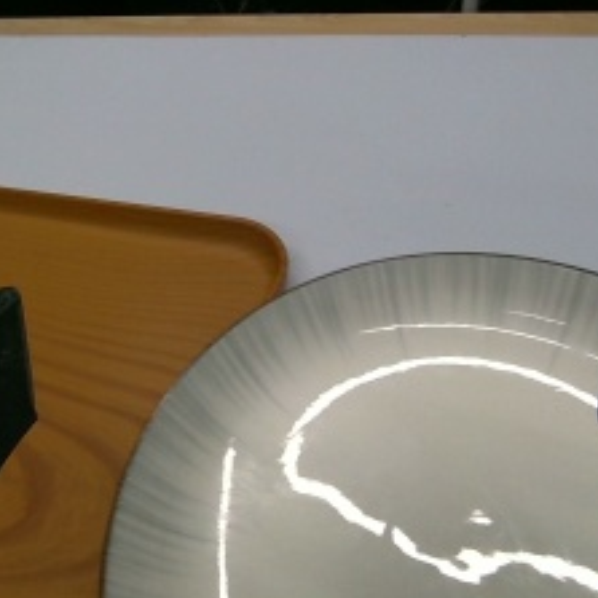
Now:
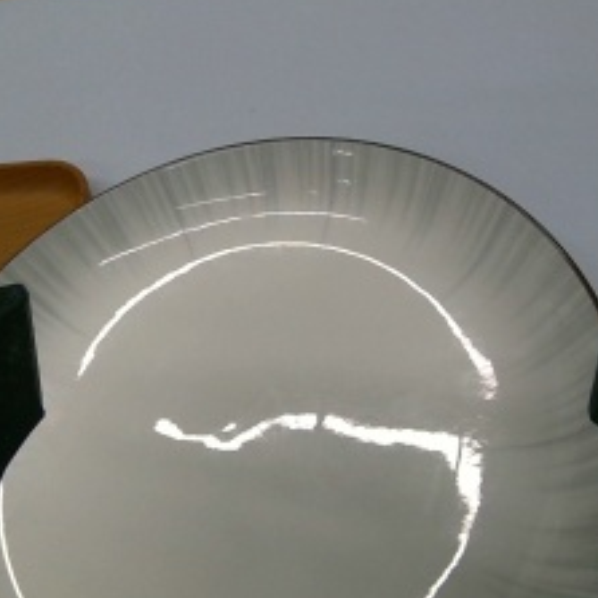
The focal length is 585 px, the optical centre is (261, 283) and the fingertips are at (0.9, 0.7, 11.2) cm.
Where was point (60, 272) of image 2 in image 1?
[274, 345]
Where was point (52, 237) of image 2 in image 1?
[273, 309]
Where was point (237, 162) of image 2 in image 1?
[469, 270]
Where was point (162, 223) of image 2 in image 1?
[377, 314]
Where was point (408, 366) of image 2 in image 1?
out of view
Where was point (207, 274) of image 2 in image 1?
[422, 377]
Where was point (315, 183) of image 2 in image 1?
[549, 310]
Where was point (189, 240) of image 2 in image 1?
[403, 336]
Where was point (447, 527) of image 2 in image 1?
out of view
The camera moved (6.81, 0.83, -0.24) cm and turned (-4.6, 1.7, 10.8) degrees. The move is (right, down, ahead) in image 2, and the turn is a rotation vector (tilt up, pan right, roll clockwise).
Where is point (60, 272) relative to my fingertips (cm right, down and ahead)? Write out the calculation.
Match in image 1: (274, 345)
Lens distortion: small
Without the rotation = (274, 345) rotated by (4.6, -1.7, -10.8) degrees = (264, 296)
Disparity in x = 264 - 60 = 204 px
Pixels from centre = 264 - 261 = 3 px
Depth = (focal length * move right - pixels from centre * move ahead) / disparity = (585 * 6.81 - 3 * (-0.24)) / 204 = (3983.85 - (-0.72)) / 204 = 3984.57 / 204 = 19.5 cm
Right of the camera = (x - centre x) * depth / focal length = (60 - 261) * 19.5 / 585 = -6.7 cm
Down from the camera = (y - centre y) * depth / focal length = (272 - 283) * 19.5 / 585 = -0.4 cm
From the fingertips = (right, down, depth) - fingertips = (-6.7, -0.4, 19.5) - (0.9, 0.7, 11.2) = (-7.6, -1.1, 8.3) cm
Would the fingertips close on that exact spot? no
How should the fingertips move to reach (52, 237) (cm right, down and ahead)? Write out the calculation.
Match in image 1: (273, 309)
Lens distortion: small
Without the rotation = (273, 309) rotated by (4.6, -1.7, -10.8) degrees = (256, 261)
Disparity in x = 256 - 52 = 204 px
Pixels from centre = 256 - 261 = -5 px
Depth = (focal length * move right - pixels from centre * move ahead) / disparity = (585 * 6.81 - (-5) * (-0.24)) / 204 = (3983.85 - 1.2) / 204 = 3982.65 / 204 = 19.5 cm
Right of the camera = (x - centre x) * depth / focal length = (52 - 261) * 19.5 / 585 = -7.0 cm
Down from the camera = (y - centre y) * depth / focal length = (237 - 283) * 19.5 / 585 = -1.5 cm
From the fingertips = (right, down, depth) - fingertips = (-7.0, -1.5, 19.5) - (0.9, 0.7, 11.2) = (-7.9, -2.2, 8.3) cm
Would the fingertips close on that exact spot? no
